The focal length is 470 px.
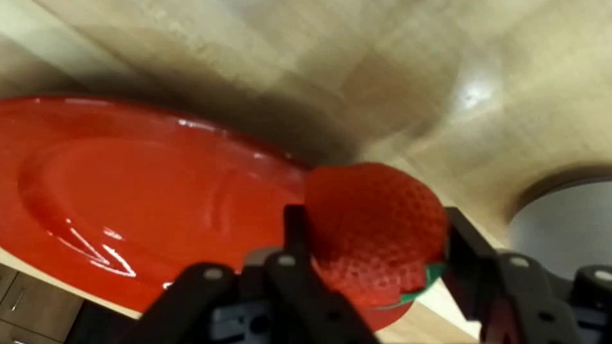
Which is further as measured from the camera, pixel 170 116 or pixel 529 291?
pixel 170 116

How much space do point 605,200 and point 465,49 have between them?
2.90 inches

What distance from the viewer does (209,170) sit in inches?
8.65

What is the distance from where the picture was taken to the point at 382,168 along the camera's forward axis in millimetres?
165

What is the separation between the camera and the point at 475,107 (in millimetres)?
166

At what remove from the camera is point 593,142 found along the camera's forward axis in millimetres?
169

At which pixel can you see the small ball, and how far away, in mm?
[374, 230], 145 mm

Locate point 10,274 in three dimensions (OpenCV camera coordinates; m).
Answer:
(-1.431, 0.497, 2.214)

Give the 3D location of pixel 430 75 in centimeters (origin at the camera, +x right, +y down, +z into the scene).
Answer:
(4.1, -3.2, 15.9)

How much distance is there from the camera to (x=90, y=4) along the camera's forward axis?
15.9cm

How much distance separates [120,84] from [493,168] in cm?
15.4

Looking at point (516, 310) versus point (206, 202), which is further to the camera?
point (206, 202)

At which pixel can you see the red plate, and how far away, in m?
(134,191), 0.250 m

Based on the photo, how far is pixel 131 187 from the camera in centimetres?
24.8

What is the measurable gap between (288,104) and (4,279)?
8.294 ft

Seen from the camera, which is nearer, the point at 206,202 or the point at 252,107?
the point at 252,107

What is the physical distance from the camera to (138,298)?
349 mm

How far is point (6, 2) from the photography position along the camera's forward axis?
165 mm

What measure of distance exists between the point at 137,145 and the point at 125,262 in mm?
142
